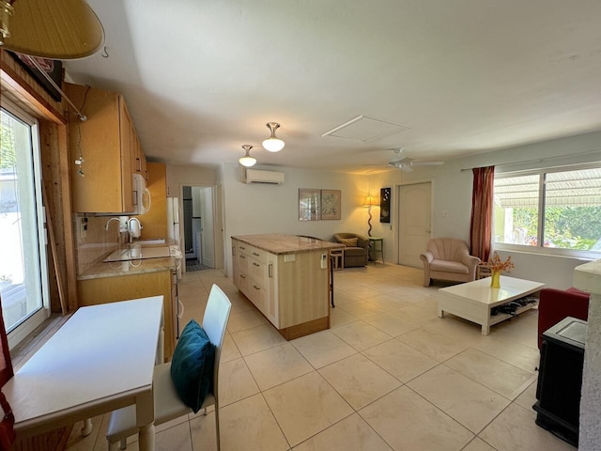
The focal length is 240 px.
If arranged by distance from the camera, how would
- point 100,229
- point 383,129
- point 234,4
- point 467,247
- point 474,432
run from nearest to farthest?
point 234,4, point 474,432, point 100,229, point 383,129, point 467,247

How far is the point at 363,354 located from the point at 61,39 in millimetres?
2592

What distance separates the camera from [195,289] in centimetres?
407

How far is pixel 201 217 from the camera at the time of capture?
645cm

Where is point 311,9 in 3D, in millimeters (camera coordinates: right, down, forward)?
(54, -1081, 1181)

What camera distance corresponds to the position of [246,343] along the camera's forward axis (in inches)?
94.5

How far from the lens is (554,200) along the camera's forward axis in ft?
11.4

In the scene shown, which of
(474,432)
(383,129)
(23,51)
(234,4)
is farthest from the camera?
(383,129)

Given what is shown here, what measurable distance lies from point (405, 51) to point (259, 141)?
232 cm

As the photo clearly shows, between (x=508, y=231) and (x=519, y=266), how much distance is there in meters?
0.59

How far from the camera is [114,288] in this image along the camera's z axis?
183cm

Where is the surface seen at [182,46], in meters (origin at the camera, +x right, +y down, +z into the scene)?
(-0.72, -1.09, 1.43)

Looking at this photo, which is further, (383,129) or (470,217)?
(470,217)

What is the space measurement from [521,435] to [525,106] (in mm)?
2696

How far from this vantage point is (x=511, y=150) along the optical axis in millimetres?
3805

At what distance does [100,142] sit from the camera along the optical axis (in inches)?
67.4

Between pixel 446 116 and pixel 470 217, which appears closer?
pixel 446 116

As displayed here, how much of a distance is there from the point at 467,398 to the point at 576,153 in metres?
3.70

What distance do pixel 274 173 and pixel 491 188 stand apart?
396 cm

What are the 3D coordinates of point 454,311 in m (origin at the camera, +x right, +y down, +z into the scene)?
(1.80, 1.00, 2.74)

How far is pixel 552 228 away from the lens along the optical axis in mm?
3506

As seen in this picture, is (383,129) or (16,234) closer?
(16,234)

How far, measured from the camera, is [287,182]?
5.45 meters
